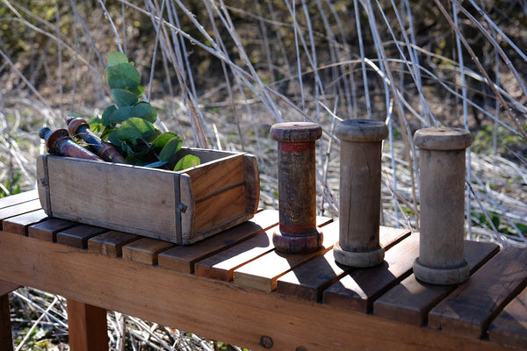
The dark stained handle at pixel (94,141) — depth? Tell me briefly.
Approximately 4.7 feet.
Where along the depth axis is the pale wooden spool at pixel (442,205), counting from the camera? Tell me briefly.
About 3.7 feet.
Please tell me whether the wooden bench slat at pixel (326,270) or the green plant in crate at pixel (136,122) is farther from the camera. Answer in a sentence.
The green plant in crate is deeper.
